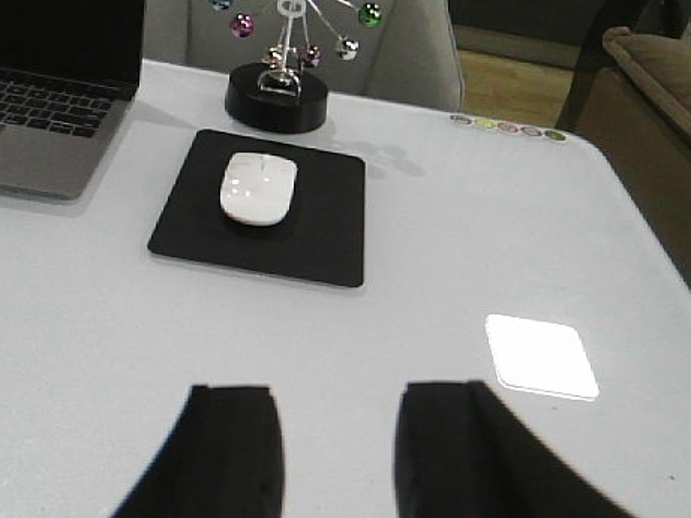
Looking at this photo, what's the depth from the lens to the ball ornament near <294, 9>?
Approximately 68.4 cm
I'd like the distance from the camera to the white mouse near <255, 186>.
Approximately 59.6 cm
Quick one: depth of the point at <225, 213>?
Approximately 57.5 cm
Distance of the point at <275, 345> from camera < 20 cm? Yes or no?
No
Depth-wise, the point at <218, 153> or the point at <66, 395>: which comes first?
The point at <66, 395>
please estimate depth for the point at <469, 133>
Approximately 82.1 cm
